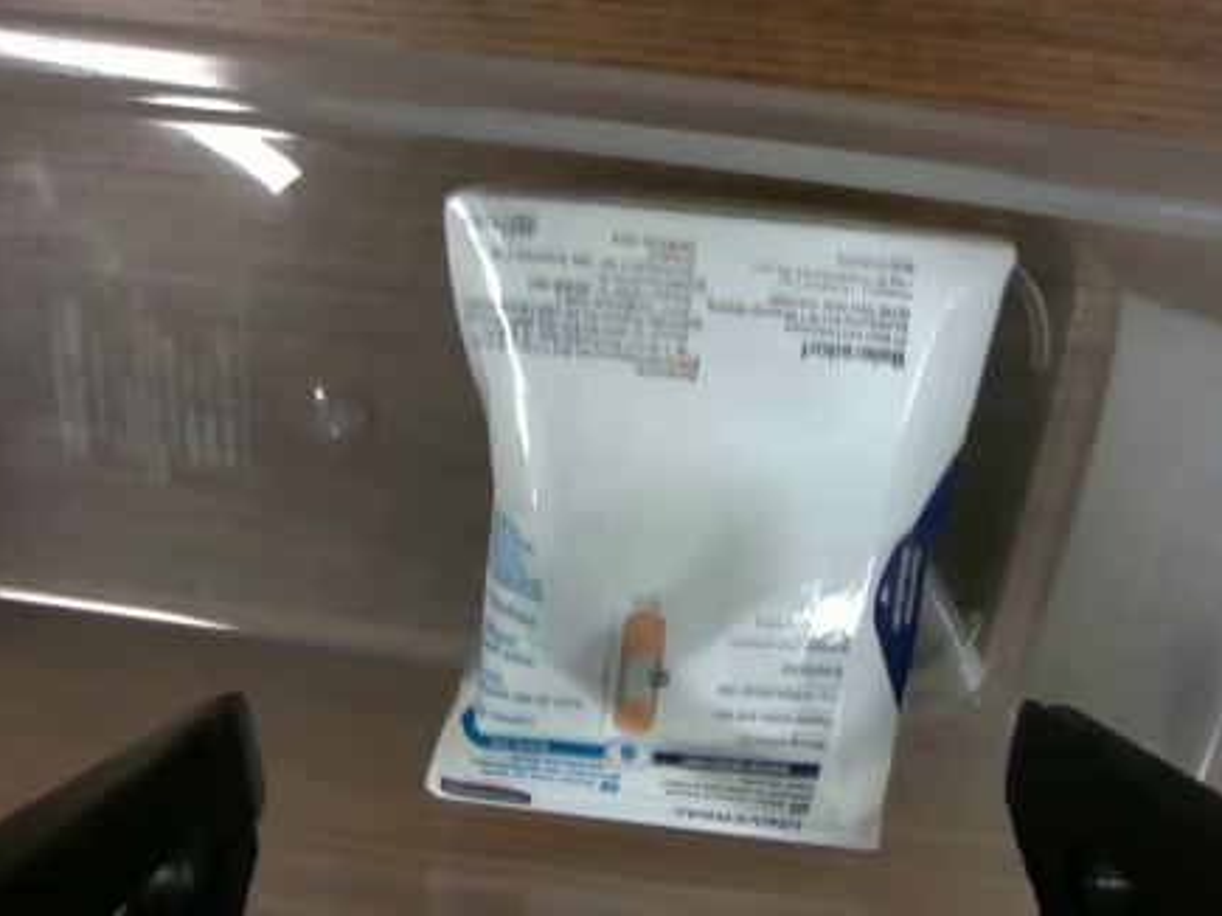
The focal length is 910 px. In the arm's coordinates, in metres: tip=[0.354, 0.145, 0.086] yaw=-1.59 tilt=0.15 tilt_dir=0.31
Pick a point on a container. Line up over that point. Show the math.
Container: at (133, 479)
Going straight down, the gripper lands at: (673, 546)
Offset right in the image ≈ -0.120 m
Offset up in the image ≈ -0.011 m, ignoring height (the point only appears above the landing spot because of the viewpoint)
Image right, in the arm's axes = (cos(yaw), sin(yaw)) = (cos(-1.59), sin(-1.59)) = (-0.019, -1.000)
Image up, in the arm's axes = (-sin(yaw), cos(yaw)) = (1.000, -0.019)
Move = offset right · image right + offset up · image up = -0.120 · (-0.019, -1.000) + (-0.011) · (1.000, -0.019) = (-0.009, 0.120) m
New position = tip + move = (0.354, 0.145) + (-0.009, 0.120) = (0.345, 0.265) m
Distance to move = √((-0.009)² + 0.120²) = 0.120 m
Lined up before moving (within 0.02 m)? 0.120 ≥ 0.02, so no
